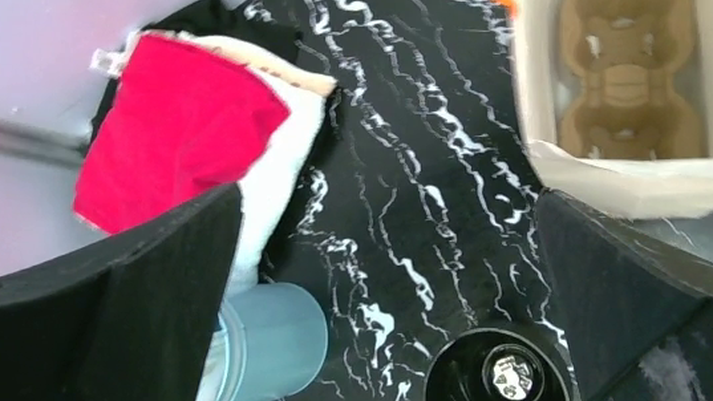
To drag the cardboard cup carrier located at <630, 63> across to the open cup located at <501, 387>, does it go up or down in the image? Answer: down
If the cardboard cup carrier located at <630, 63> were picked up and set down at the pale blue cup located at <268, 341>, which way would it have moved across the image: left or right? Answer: left
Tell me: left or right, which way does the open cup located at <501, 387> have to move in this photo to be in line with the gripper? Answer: left
